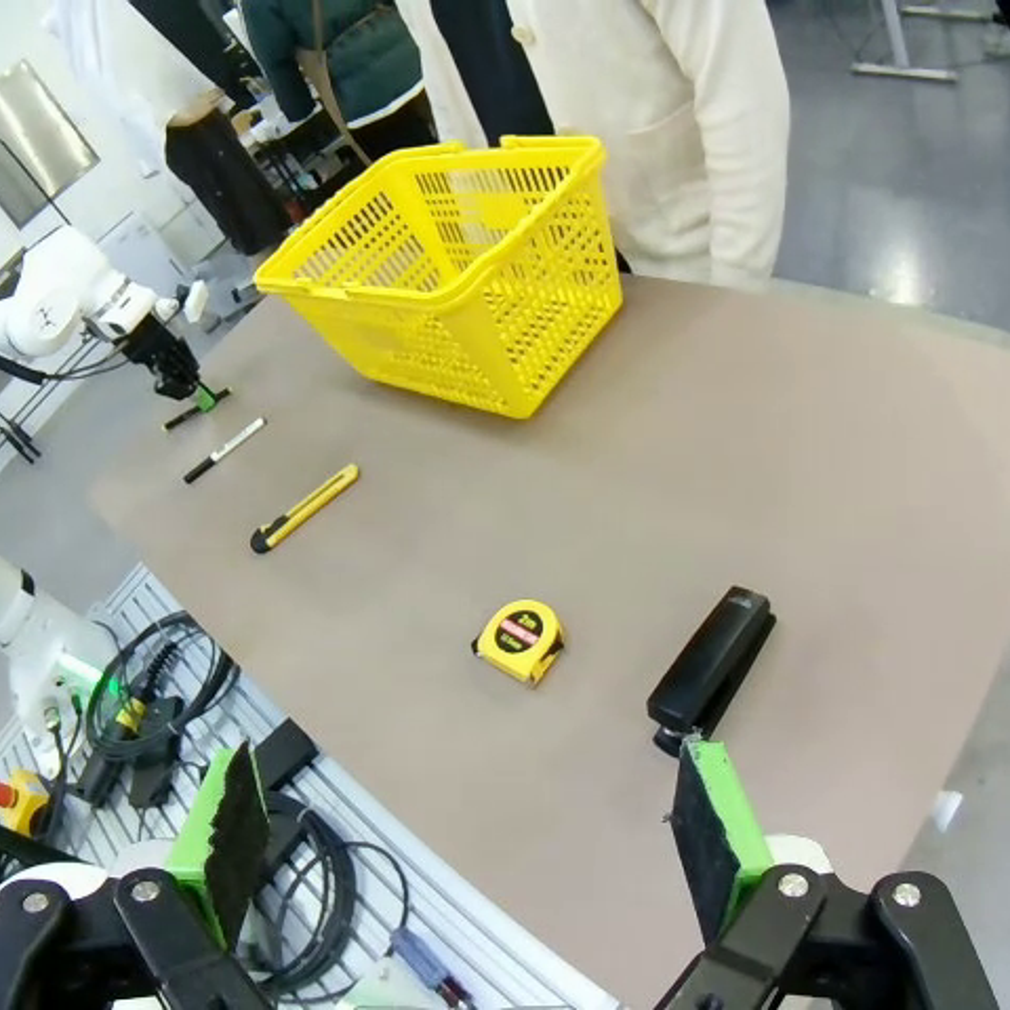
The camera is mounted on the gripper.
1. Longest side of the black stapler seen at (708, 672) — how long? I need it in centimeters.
11.8
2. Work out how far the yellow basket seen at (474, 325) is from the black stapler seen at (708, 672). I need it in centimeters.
34.4
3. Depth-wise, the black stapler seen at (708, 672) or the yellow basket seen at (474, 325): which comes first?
black stapler
